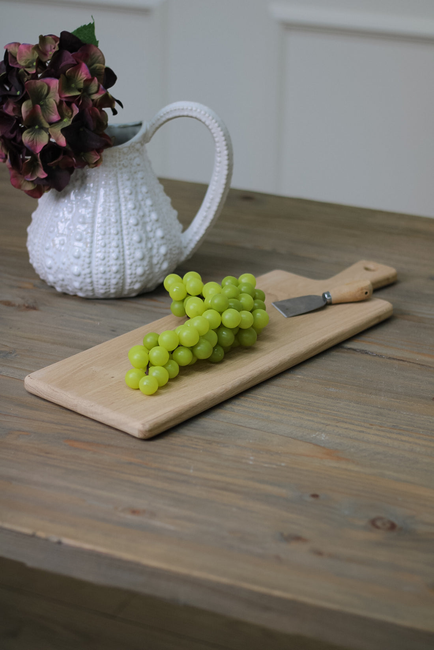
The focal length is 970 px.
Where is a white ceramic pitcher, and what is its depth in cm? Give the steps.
Pixel: (123, 216)
Endpoints: (47, 281), (224, 129)
Size in pixels = √((224 - 47)² + (281 - 129)²) = 233 px
Real size ≈ 25.9 cm
Distance = focal length · real size / size in pixels = 970 · 25.9 / 233 = 107.8 cm
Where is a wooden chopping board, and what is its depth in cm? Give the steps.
Pixel: (206, 377)
Endpoints: (45, 398), (393, 279)
Size in pixels = √((393 - 45)² + (398 - 279)²) = 368 px
Real size ≈ 35.9 cm
Distance = focal length · real size / size in pixels = 970 · 35.9 / 368 = 94.6 cm
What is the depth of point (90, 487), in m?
0.814
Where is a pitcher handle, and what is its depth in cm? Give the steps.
Pixel: (218, 170)
Endpoints: (193, 101), (193, 252)
Size in pixels = 252 - 101 = 151 px
Real size ≈ 17.0 cm
Distance = focal length · real size / size in pixels = 970 · 17.0 / 151 = 109.2 cm
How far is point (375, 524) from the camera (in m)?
0.792
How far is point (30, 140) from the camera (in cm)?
100.9
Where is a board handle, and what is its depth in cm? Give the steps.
Pixel: (365, 274)
Endpoints: (326, 281), (395, 272)
Size in pixels = √((395 - 326)² + (281 - 272)²) = 70 px
Real size ≈ 8.4 cm
Distance = focal length · real size / size in pixels = 970 · 8.4 / 70 = 116.4 cm
